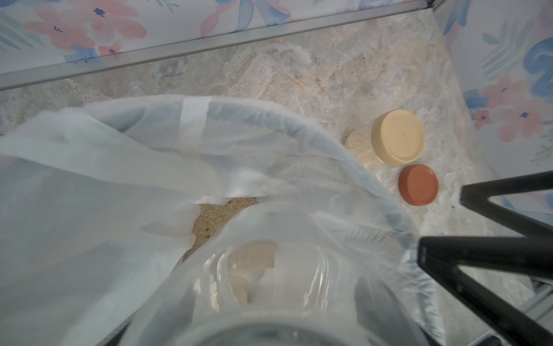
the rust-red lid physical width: 8.7 centimetres
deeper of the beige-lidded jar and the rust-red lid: the rust-red lid
